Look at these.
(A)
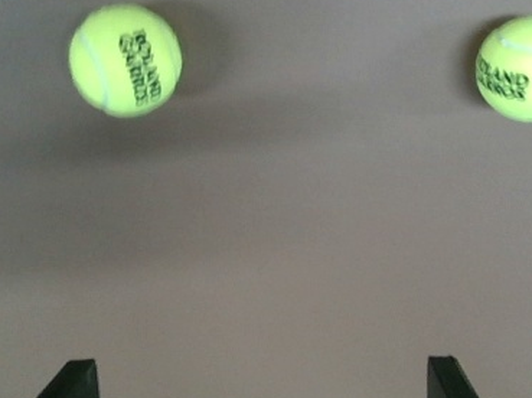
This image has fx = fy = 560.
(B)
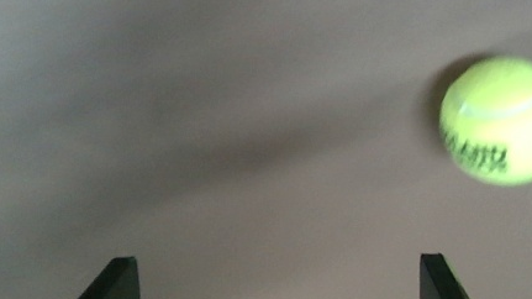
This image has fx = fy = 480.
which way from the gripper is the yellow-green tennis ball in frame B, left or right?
right

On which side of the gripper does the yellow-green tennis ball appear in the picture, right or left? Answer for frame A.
left

